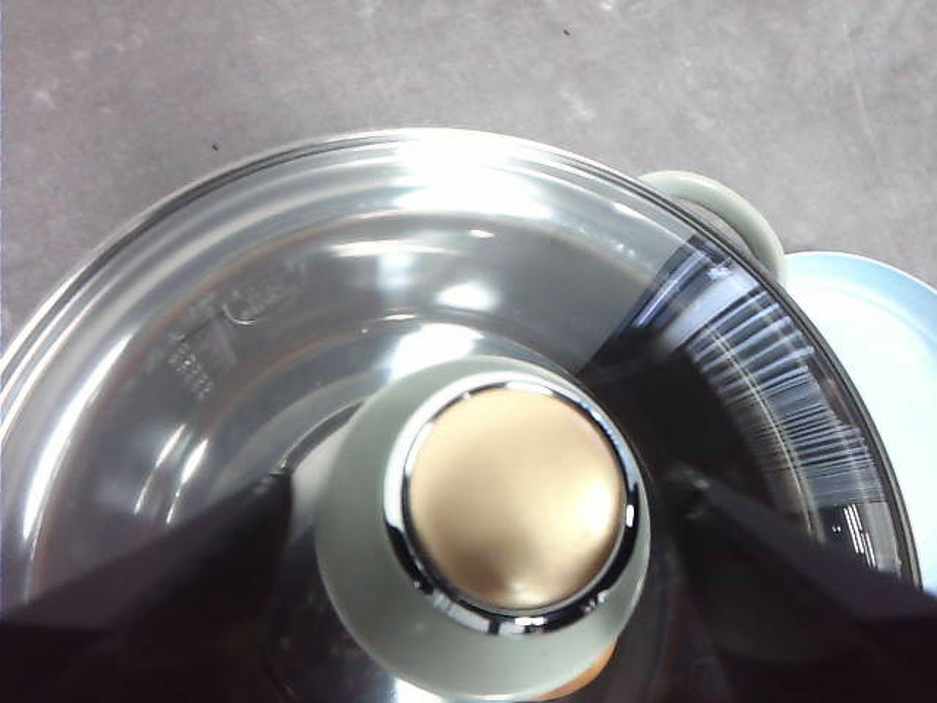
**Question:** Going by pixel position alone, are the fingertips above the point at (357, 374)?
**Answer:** no

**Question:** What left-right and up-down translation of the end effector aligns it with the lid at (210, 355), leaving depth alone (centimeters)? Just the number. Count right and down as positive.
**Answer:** -7.7, -0.4

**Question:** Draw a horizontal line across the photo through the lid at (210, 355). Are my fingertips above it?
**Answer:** no

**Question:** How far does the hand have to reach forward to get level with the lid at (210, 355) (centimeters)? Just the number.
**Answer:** 6.5

